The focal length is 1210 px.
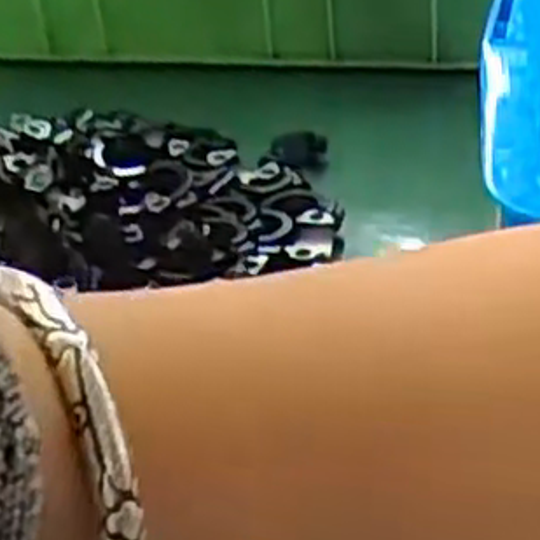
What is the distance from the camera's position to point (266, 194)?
0.577 m

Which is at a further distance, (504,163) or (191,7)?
(191,7)

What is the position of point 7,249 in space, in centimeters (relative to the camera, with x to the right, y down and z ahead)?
(-11.4, -0.9, 53.5)

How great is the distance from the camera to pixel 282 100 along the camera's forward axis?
0.730 meters

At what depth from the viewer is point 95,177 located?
552 mm

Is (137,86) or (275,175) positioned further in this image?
(137,86)

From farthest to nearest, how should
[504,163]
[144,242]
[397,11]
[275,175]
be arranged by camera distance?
[397,11], [275,175], [144,242], [504,163]

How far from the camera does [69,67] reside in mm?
754

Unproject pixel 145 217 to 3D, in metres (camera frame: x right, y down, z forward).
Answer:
(-0.054, -0.023, 0.539)

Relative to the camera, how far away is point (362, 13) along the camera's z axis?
69.7 centimetres

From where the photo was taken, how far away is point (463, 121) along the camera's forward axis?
713 mm

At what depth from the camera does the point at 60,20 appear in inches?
28.83

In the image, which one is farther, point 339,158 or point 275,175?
point 339,158

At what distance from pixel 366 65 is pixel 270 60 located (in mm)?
58

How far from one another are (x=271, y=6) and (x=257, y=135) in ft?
0.247

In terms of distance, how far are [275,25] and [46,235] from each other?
0.790 ft

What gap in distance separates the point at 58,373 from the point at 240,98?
59.9 cm

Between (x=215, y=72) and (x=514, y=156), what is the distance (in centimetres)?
37.7

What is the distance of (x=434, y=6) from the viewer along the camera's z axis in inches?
27.18

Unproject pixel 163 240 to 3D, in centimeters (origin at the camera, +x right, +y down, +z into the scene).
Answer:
(-4.6, -1.3, 53.2)

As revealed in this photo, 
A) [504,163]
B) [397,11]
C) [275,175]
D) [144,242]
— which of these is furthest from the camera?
[397,11]

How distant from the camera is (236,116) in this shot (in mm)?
733

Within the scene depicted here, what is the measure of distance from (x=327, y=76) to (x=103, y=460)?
0.606m
